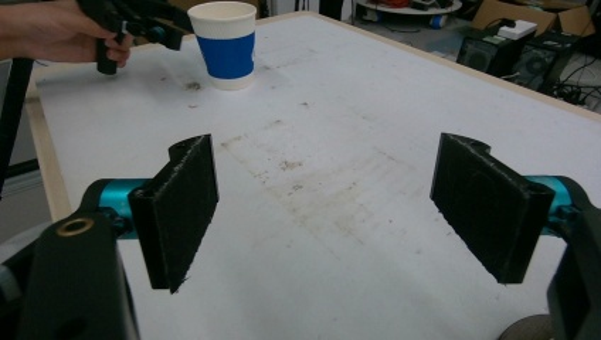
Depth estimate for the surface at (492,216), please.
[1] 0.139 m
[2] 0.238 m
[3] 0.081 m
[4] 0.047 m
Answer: 3
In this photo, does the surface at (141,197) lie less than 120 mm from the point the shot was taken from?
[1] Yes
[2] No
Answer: 1
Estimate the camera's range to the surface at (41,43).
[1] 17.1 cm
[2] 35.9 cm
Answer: 2
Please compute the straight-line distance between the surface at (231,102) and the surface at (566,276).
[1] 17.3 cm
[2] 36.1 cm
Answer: 2
